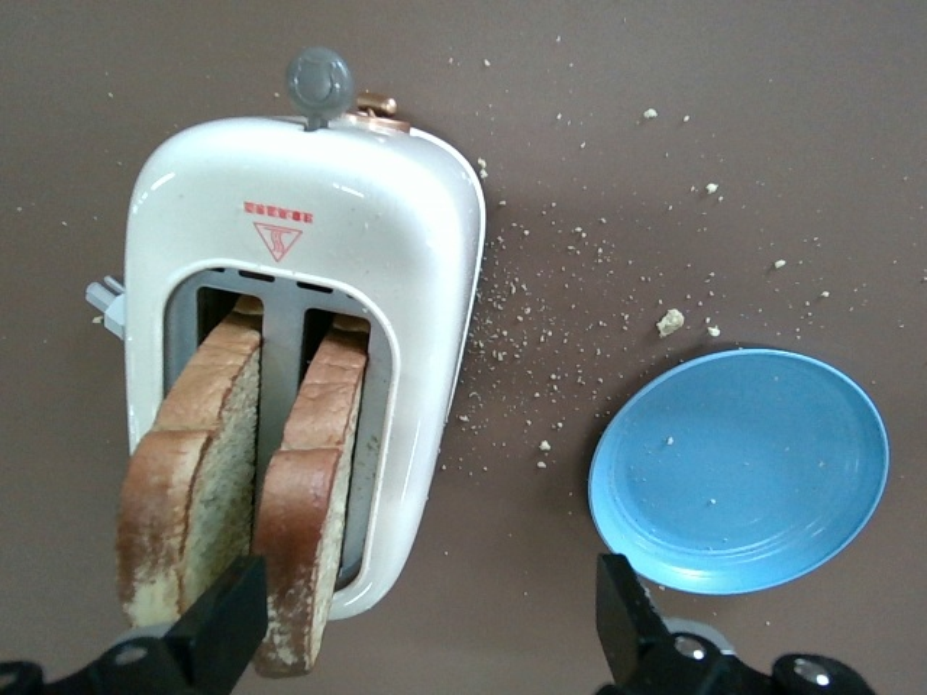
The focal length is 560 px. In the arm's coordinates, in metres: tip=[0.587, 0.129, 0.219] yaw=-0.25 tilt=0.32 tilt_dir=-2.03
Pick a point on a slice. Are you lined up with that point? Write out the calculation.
Slice: at (300, 514)
Where the gripper would land: (474, 313)
Offset right in the picture ≈ -0.036 m
Offset up in the picture ≈ 0.018 m, after correcting for the viewing angle (in raw pixels, the point is below the landing spot)
Picture right, in the arm's axes = (cos(yaw), sin(yaw)) = (cos(-0.25), sin(-0.25)) = (0.969, -0.247)
Picture up, in the arm's axes = (-sin(yaw), cos(yaw)) = (0.247, 0.969)
Move = offset right × picture right + offset up × picture up = -0.036 × (0.969, -0.247) + 0.018 × (0.247, 0.969) = (-0.030, 0.026) m
Goal = tip + move = (0.587, 0.129) + (-0.030, 0.026) = (0.557, 0.155) m
Length of the move = √((-0.030)² + 0.026²) = 0.040 m
Lined up (within 0.02 m)? 0.040 ≥ 0.02, so no
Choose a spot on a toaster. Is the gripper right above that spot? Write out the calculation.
Toaster: at (336, 209)
Where the gripper would land: (474, 313)
Offset right in the picture ≈ -0.037 m
Offset up in the picture ≈ 0.093 m
Picture right, in the arm's axes = (cos(yaw), sin(yaw)) = (cos(-0.25), sin(-0.25)) = (0.969, -0.247)
Picture up, in the arm's axes = (-sin(yaw), cos(yaw)) = (0.247, 0.969)
Move = offset right × picture right + offset up × picture up = -0.037 × (0.969, -0.247) + 0.093 × (0.247, 0.969) = (-0.013, 0.099) m
Goal = tip + move = (0.587, 0.129) + (-0.013, 0.099) = (0.574, 0.228) m
Length of the move = √((-0.013)² + 0.099²) = 0.100 m
Lined up (within 0.02 m)? 0.100 ≥ 0.02, so no
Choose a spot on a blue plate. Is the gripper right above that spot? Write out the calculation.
Blue plate: at (742, 469)
Where the gripper would land: (474, 313)
Offset right in the picture ≈ 0.190 m
Offset up in the picture ≈ -0.114 m
Picture right, in the arm's axes = (cos(yaw), sin(yaw)) = (cos(-0.25), sin(-0.25)) = (0.969, -0.247)
Picture up, in the arm's axes = (-sin(yaw), cos(yaw)) = (0.247, 0.969)
Move = offset right × picture right + offset up × picture up = 0.190 × (0.969, -0.247) + (-0.114) × (0.247, 0.969) = (0.156, -0.157) m
Goal = tip + move = (0.587, 0.129) + (0.156, -0.157) = (0.743, -0.028) m
Length of the move = √(0.156² + (-0.157)²) = 0.221 m
Lined up (within 0.02 m)? 0.221 ≥ 0.02, so no
